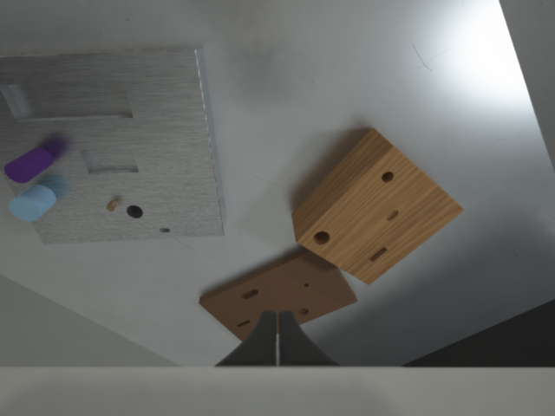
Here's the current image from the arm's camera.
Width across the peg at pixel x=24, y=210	1.0 inches
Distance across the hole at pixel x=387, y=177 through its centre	0.5 inches
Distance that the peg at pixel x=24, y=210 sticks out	1.0 inches
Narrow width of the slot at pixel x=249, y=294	0.5 inches
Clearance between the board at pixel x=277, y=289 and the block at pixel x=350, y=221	0.4 inches
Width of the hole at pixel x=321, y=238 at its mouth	0.7 inches
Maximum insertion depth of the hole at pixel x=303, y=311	0.2 inches
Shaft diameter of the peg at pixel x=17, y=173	0.7 inches
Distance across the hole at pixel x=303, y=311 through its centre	0.6 inches
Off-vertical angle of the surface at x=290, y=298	90 deg
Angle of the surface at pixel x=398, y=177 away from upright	89 deg
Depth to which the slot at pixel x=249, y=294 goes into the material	0.3 inches
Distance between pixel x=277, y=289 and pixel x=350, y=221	6.5 inches
